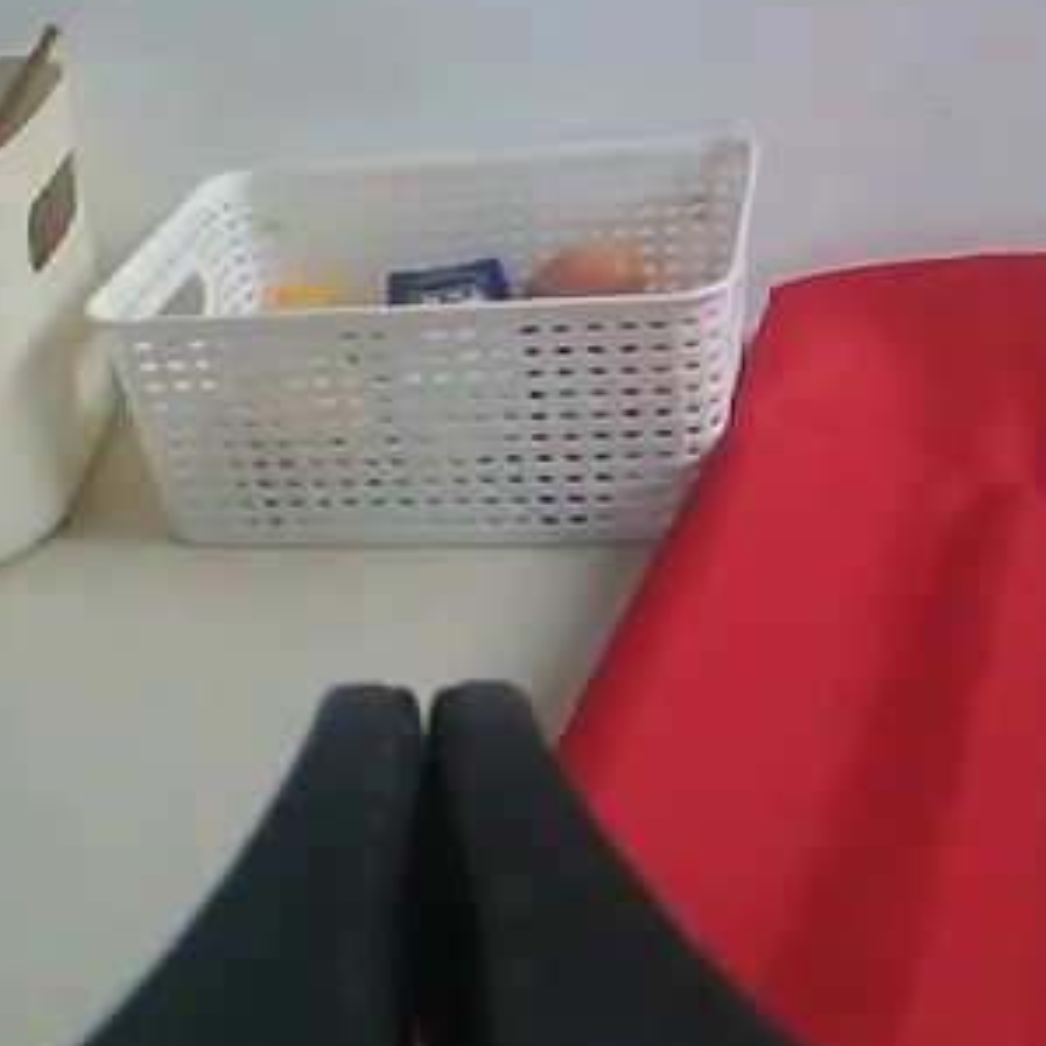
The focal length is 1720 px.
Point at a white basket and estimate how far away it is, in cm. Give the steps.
Location: (526, 418)
Endpoints: (114, 353), (740, 338)
Size in the image = sqrt((740 - 114)^2 + (353 - 338)^2) = 626 px
True size: about 20.2 cm
Distance from the camera = focal length * true size / size in the image = 1720 * 20.2 / 626 = 55.5 cm
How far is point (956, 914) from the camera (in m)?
0.378
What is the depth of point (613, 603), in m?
0.530
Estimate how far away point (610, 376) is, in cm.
52.9
